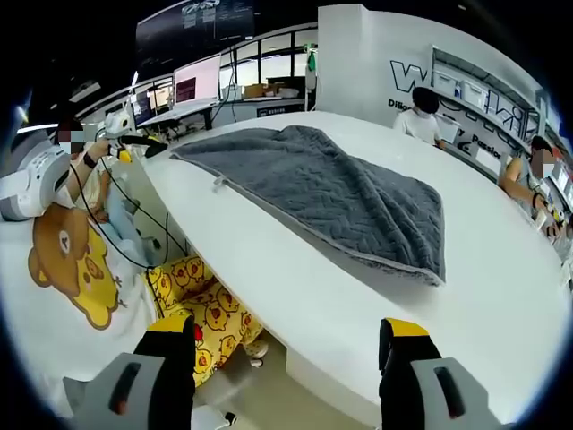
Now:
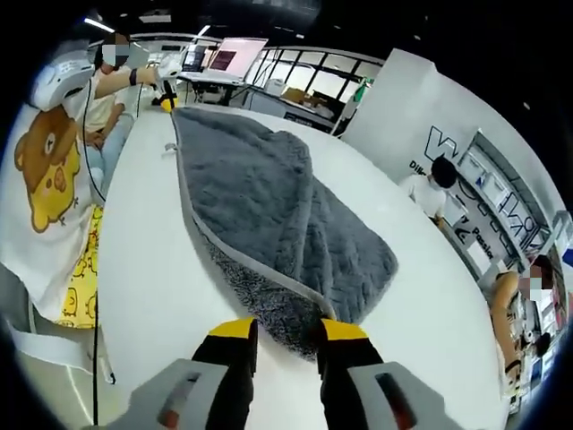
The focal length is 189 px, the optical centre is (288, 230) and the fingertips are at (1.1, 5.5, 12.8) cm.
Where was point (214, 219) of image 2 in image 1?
[317, 217]
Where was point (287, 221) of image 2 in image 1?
[363, 195]
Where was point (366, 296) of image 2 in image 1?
[435, 223]
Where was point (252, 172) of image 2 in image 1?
[302, 171]
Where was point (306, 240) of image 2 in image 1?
[384, 203]
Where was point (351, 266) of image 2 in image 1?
[415, 207]
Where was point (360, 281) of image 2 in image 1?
[427, 216]
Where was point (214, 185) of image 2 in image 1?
[288, 194]
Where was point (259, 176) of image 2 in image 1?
[309, 171]
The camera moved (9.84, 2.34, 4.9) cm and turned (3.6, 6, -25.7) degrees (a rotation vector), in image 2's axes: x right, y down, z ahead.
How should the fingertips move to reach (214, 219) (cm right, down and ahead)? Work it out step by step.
Match in image 1: (317, 217)
Lens distortion: small
Corrected for the turn = (317, 217) rotated by (-3.6, -6, 25.7) degrees = (298, 238)
Shift in x = 298 - 214 = 84 px
Pixels from centre = 298 - 288 = 10 px
Depth = (focal length * move right - pixels from centre * move ahead) / shift = (189 * 9.84 - 10 * 4.9) / 84 = (1859.76 - 49) / 84 = 1810.76 / 84 = 21.6 cm
Right of the camera ~ -8.9 cm
Down from the camera ~ -1.3 cm
From the fingertips = (right, down, depth) - fingertips = (-8.9, -1.3, 21.6) - (1.1, 5.5, 12.8) = (-10.0, -6.8, 8.8) cm
Would closing now pinch that exact spot? no
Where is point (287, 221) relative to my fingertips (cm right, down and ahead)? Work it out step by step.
Match in image 1: (363, 195)
Lens distortion: too large to triangulate
Estimated depth ~ 24.5 cm
Right of the camera = (x - centre x) * depth / focal length = (287 - 288) * 24.5 / 189 = -0.1 cm
Down from the camera = (y - centre y) * depth / focal length = (221 - 230) * 24.5 / 189 = -1.2 cm
From the fingertips = (right, down, depth) - fingertips = (-0.1, -1.2, 24.5) - (1.1, 5.5, 12.8) = (-1.2, -6.7, 11.7) cm
Would closing now pinch that exact spot? no
